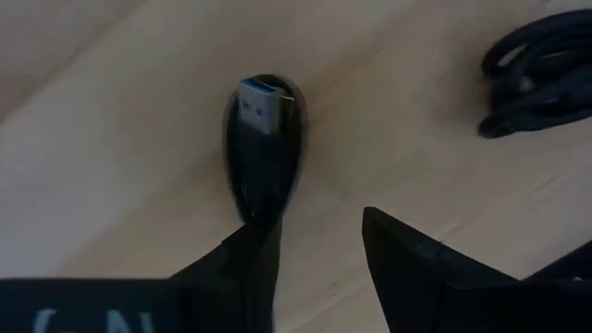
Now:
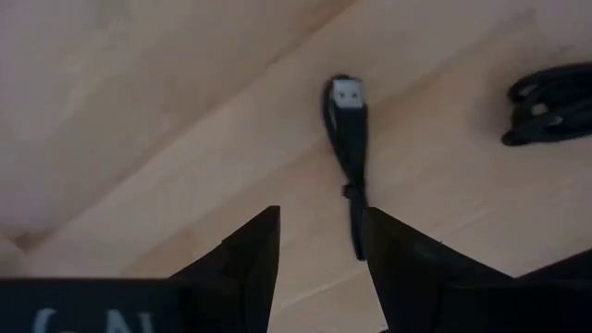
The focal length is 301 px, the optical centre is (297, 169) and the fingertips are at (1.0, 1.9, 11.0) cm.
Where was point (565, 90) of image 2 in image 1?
[556, 56]
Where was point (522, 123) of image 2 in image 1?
[503, 106]
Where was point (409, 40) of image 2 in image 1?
out of view
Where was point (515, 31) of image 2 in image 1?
out of view
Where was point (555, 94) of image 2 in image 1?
[545, 62]
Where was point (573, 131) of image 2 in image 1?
[571, 112]
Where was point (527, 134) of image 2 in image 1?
[512, 121]
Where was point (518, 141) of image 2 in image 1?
[500, 131]
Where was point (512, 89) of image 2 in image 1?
[487, 58]
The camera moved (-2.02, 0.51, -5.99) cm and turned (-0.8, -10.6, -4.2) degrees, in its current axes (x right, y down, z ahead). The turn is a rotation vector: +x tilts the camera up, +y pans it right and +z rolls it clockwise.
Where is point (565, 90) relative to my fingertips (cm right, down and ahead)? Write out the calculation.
Match in image 1: (556, 56)
Lens distortion: small
Without the rotation = (556, 56) rotated by (0.8, 10.6, 4.2) degrees = (685, 52)
Parallax in x = 685 - 565 = 120 px
Pixels from centre = 685 - 297 = 388 px
Depth = (focal length × move right - pixels from centre × move ahead) / parallax = (301 × (-2.02) - 388 × (-5.99)) / 120 = (-608.02 - (-2324.12)) / 120 = 1716.1 / 120 = 14.3 cm
Right of the camera ≈ 12.9 cm
Down from the camera ≈ -3.8 cm
From the fingertips = (right, down, depth) - fingertips = (12.9, -3.8, 14.3) - (1.0, 1.9, 11.0) = (11.9, -5.7, 3.3) cm
Between the fingers? no
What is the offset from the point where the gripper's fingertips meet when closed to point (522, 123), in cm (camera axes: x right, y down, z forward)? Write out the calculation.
Match in image 1: (503, 106)
Lens distortion: small
Without the rotation = (503, 106) rotated by (0.8, 10.6, 4.2) degrees = (604, 111)
Parallax in x = 604 - 522 = 82 px
Pixels from centre = 604 - 297 = 307 px
Depth = (focal length × move right - pixels from centre × move ahead) / parallax = (301 × (-2.02) - 307 × (-5.99)) / 82 = (-608.02 - (-1838.93)) / 82 = 1230.91 / 82 = 15.0 cm
Right of the camera ≈ 11.4 cm
Down from the camera ≈ -2.3 cm
From the fingertips = (right, down, depth) - fingertips = (11.4, -2.3, 15.0) - (1.0, 1.9, 11.0) = (10.4, -4.2, 4.0) cm
Between the fingers? no
